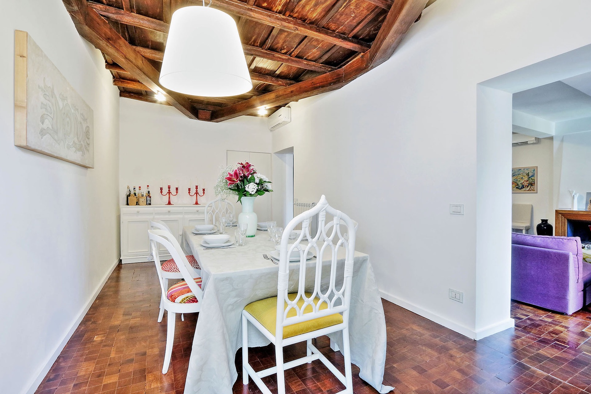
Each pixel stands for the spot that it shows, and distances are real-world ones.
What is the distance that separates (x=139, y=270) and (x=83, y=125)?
2.30 metres

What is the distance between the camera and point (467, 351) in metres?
2.09

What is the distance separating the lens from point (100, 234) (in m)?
3.36

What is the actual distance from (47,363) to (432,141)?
327 cm

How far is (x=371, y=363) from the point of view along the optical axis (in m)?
1.73

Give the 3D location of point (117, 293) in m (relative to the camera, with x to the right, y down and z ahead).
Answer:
(-1.97, 1.07, 3.21)

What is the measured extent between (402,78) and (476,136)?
1009 millimetres

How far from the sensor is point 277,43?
3250mm

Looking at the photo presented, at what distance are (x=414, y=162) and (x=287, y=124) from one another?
3.17 metres

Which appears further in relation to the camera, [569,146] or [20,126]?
[569,146]

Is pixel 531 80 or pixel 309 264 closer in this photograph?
pixel 309 264

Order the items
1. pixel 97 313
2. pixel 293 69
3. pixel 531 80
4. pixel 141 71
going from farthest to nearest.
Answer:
pixel 293 69, pixel 141 71, pixel 97 313, pixel 531 80

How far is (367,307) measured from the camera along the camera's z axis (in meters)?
1.83

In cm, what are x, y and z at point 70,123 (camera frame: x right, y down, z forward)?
(-177, -58, 228)

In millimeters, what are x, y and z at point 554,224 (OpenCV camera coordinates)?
(4460, 468, 4988)

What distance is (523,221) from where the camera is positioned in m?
5.55

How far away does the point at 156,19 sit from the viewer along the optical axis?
2729 millimetres

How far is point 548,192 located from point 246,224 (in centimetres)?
572

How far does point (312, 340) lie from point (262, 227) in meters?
1.32

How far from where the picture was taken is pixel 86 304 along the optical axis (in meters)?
2.69

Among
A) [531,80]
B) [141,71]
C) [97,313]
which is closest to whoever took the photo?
[531,80]

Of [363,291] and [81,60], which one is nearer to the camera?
[363,291]

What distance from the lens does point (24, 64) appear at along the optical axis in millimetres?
1528
